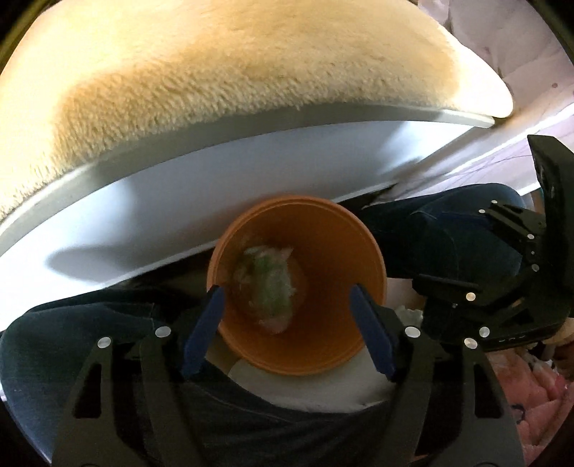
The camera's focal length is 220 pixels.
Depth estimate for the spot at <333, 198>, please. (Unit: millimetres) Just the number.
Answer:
494
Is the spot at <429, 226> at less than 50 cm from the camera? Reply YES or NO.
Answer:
YES
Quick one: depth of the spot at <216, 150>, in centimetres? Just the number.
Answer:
13.9
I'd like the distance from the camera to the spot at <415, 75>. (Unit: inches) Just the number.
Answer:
3.5
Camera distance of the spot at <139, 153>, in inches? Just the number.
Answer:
2.7
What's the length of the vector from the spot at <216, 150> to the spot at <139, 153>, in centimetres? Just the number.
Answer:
7.4
